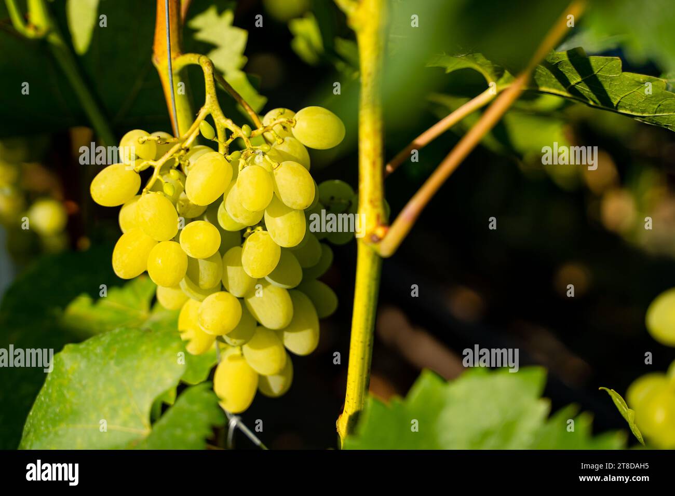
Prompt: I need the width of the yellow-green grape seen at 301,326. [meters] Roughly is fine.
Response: roughly 0.02 m

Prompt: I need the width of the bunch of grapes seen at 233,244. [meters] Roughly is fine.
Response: roughly 0.12 m

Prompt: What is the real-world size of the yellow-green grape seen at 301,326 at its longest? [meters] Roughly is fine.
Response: roughly 0.03 m

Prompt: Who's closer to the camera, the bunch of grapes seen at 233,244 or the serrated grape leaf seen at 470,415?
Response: the serrated grape leaf

